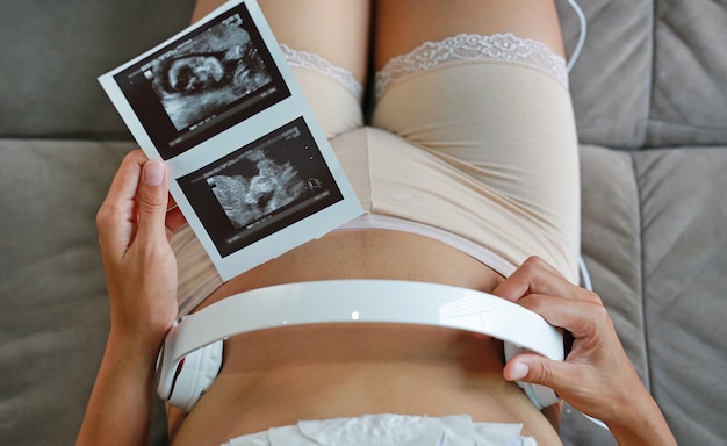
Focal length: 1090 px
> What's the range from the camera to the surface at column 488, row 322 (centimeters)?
56.5cm
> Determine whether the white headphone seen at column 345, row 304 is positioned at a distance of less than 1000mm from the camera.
yes
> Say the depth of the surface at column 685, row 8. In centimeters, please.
90.9cm
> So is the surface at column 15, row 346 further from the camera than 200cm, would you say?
no
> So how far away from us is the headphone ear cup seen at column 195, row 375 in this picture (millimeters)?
628mm
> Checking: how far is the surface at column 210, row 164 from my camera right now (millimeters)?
611mm
